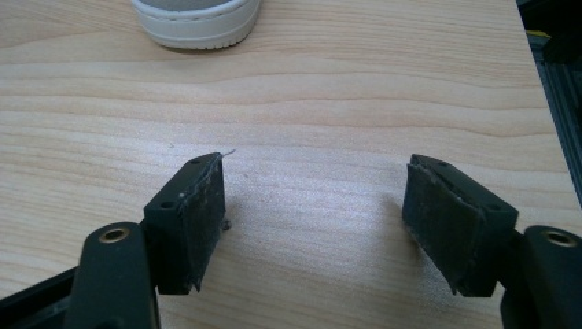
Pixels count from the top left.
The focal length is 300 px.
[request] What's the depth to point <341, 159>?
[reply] 11.7 cm or so.
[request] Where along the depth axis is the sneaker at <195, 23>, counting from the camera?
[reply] Estimated at 12.7 cm.
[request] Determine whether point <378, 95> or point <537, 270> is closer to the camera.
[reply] Point <537, 270> is the nearer one.
